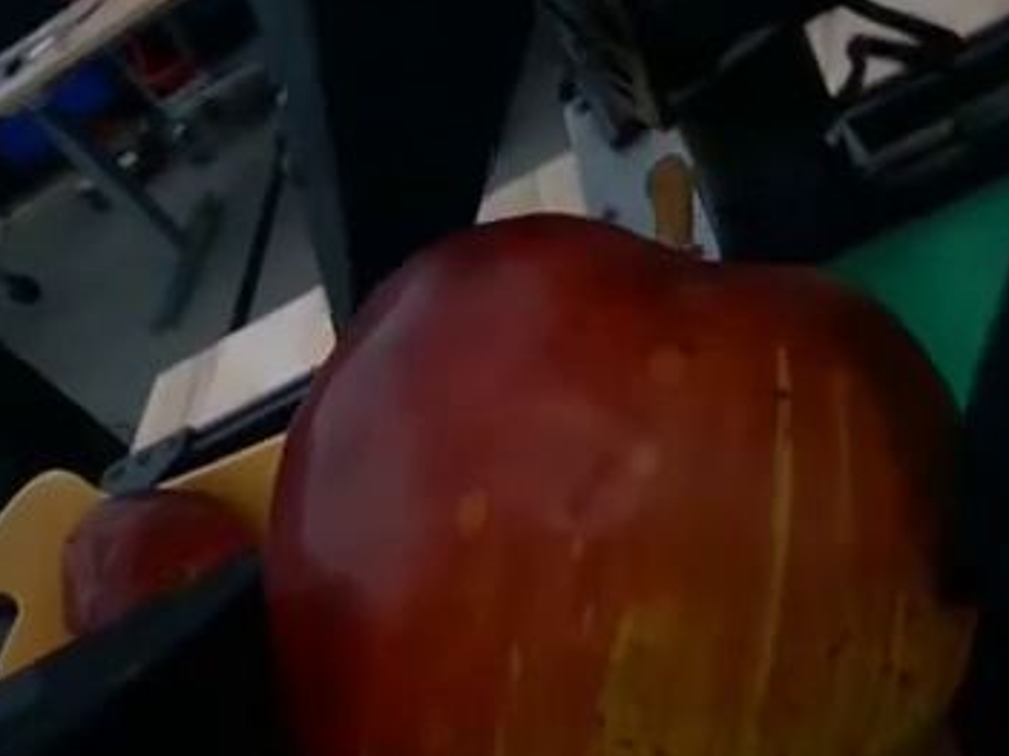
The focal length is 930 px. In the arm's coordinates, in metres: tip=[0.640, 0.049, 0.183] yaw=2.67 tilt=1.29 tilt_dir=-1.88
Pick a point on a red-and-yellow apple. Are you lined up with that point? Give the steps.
Red-and-yellow apple: pixel (610, 590)
Going straight down, the gripper lands at: (633, 587)
Gap right in the image ≈ 0.010 m, ignoring height (the point only appears left of the landing spot because of the viewpoint)
Gap up in the image ≈ -0.026 m
Image right, in the arm's axes = (cos(yaw), sin(yaw)) = (cos(2.67), sin(2.67)) = (-0.891, 0.454)
Image up, in the arm's axes = (-sin(yaw), cos(yaw)) = (-0.454, -0.891)
Move = gap right · image right + gap up · image up = 0.010 · (-0.891, 0.454) + (-0.026) · (-0.454, -0.891) = (0.003, 0.028) m
Target = tip + move = (0.640, 0.049) + (0.003, 0.028) = (0.643, 0.077) m
Length of the move = √(0.003² + 0.028²) = 0.028 m
Lined up (within 0.02 m)? 0.028 ≥ 0.02, so no
